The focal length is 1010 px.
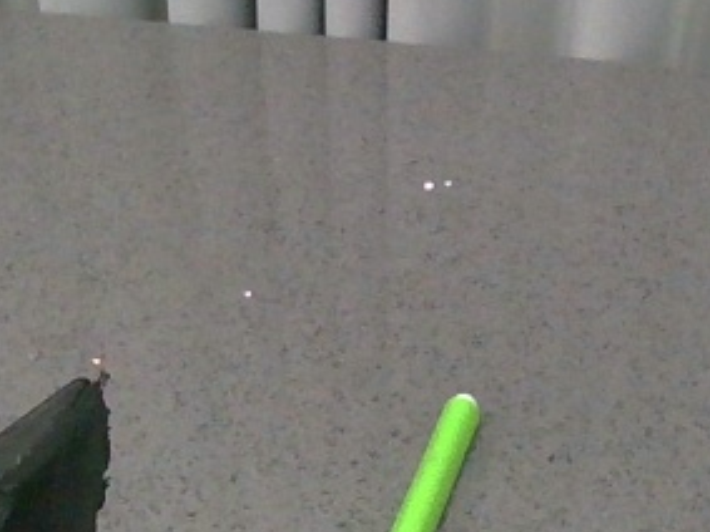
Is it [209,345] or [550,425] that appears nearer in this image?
[550,425]

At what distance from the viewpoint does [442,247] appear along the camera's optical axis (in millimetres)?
520

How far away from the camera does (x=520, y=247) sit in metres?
0.520

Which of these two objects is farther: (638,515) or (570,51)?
(570,51)

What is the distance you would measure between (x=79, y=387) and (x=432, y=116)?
0.555m

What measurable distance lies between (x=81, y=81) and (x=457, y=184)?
10.89 inches

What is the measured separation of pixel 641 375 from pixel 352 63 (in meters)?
0.349

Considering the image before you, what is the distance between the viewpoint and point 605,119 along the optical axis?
637mm

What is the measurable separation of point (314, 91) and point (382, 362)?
274 millimetres

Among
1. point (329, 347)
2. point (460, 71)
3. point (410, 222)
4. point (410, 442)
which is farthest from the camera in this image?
point (460, 71)

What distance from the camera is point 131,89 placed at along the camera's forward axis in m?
0.673

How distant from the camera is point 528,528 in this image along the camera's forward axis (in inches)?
14.78

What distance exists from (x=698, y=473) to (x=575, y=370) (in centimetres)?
7.2

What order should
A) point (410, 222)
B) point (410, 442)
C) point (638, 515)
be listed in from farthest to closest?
1. point (410, 222)
2. point (410, 442)
3. point (638, 515)

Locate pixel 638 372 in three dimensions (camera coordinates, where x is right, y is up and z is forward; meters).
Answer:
(0.127, -0.047, 0.443)

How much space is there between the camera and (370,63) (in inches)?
27.70

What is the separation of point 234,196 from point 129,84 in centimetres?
16.6

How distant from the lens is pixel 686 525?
0.375 metres

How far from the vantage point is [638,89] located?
676mm

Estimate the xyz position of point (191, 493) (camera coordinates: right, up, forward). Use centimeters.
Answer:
(-6.1, -8.6, 39.2)

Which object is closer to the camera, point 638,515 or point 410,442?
point 638,515

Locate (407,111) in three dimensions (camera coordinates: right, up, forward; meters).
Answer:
(0.035, 0.100, 0.645)

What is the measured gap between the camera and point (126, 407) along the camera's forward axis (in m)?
0.431
